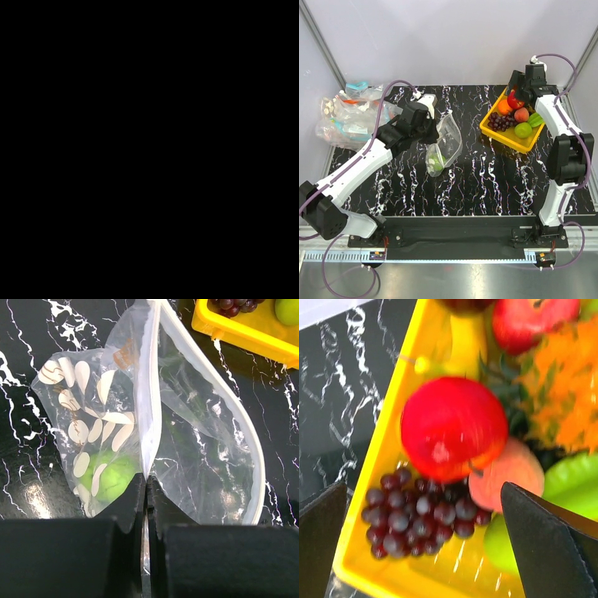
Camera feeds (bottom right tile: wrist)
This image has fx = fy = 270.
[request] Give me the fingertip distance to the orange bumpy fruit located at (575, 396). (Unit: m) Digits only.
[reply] 0.115
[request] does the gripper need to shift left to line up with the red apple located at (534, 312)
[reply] nope
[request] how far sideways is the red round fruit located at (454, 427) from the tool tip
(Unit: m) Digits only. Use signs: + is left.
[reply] -0.020
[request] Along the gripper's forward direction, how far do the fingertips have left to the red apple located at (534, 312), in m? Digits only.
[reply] 0.166
